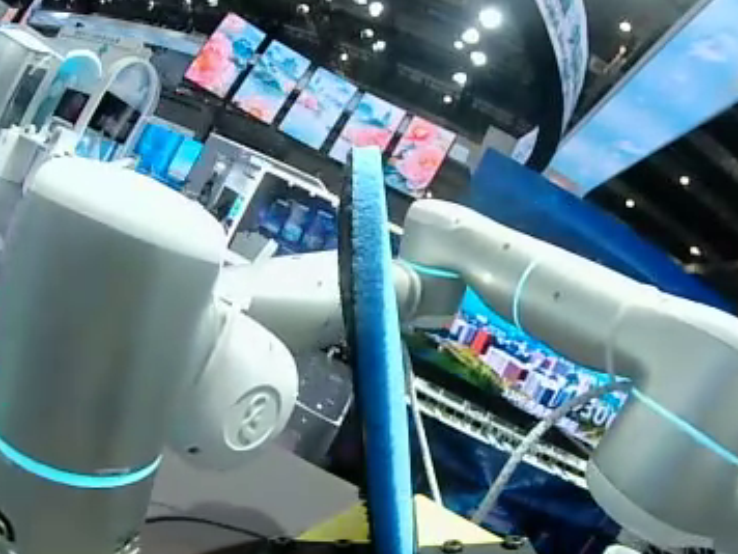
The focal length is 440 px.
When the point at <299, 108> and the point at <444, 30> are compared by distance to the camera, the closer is the point at <444, 30>.
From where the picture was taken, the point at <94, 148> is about 4.5 m away.
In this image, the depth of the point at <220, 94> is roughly 6.3 m.
